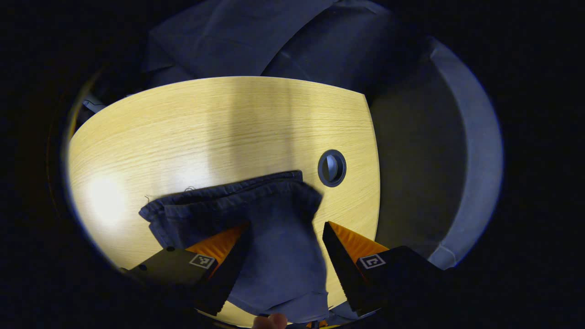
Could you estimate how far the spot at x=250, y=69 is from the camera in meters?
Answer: 0.367 m
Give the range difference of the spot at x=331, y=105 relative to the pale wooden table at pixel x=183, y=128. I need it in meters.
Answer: 0.092 m
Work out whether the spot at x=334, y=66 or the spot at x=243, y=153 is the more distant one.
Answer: The spot at x=334, y=66
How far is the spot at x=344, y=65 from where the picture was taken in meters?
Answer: 0.250 m
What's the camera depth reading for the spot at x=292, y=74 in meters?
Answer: 0.370 m
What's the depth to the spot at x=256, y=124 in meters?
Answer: 0.160 m
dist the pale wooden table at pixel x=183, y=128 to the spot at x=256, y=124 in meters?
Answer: 0.086 m
